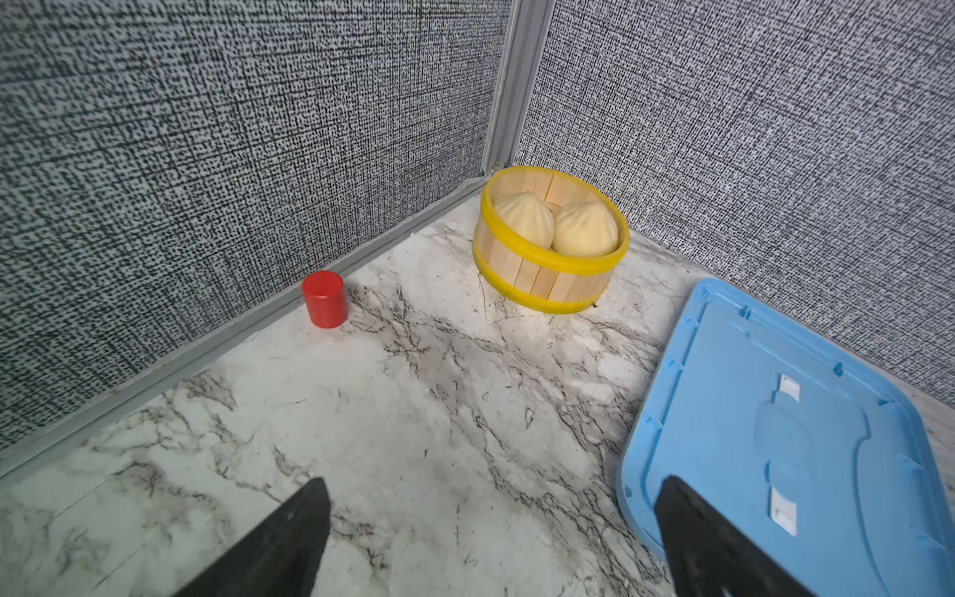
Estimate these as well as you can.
Where's the yellow steamer basket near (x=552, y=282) relative to the claw, left or right? -> Easy: right.
Left or right: which way must the jaws travel to line up with the blue lid? -> Looks like right.
fingertips to the blue lid, forward component along the tool axis only? -> 16.3cm ahead.
Horizontal alignment with the red cup requires moving which way, left or right? -> Left for the red cup.
how far forward must the claw go to be level with the red cup -> 17.9cm.
